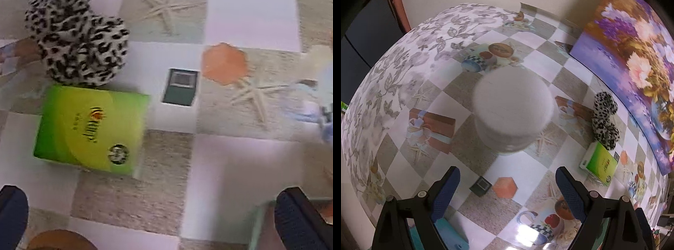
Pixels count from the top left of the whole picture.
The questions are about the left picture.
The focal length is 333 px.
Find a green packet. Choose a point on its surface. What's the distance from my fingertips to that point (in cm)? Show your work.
Where the fingertips would meet: at (151, 186), depth ≈ 12.9 cm
Green packet: at (91, 131), depth ≈ 18.4 cm
Forward = object depth − fingertip depth = 18.4 − 12.9 = 5.5 cm
Right of the fingertips ≈ -3.3 cm
Down from the fingertips ≈ -1.6 cm
Total distance = √(forward² + right² + down²) = √(5.5² + (-3.3)² + (-1.6)²) = 6.6 cm
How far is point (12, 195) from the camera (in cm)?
9.8
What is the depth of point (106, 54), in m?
0.201
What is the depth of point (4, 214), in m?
0.090
